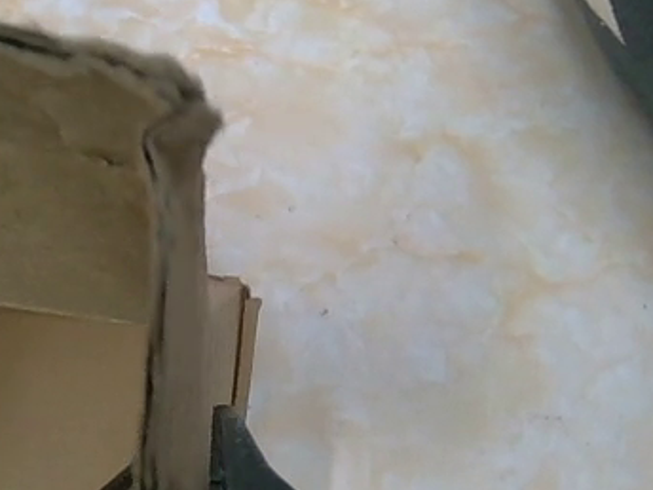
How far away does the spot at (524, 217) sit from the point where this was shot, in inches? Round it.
Roughly 14 in from the viewpoint.
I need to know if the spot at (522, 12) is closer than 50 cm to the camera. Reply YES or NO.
YES
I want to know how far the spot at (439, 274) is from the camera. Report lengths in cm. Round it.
Roughly 35 cm from the viewpoint.
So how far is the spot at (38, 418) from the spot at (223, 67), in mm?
Around 190 mm.
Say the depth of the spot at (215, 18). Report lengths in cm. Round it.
The spot at (215, 18) sits about 38 cm away.
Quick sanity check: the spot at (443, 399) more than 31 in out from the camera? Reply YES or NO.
NO
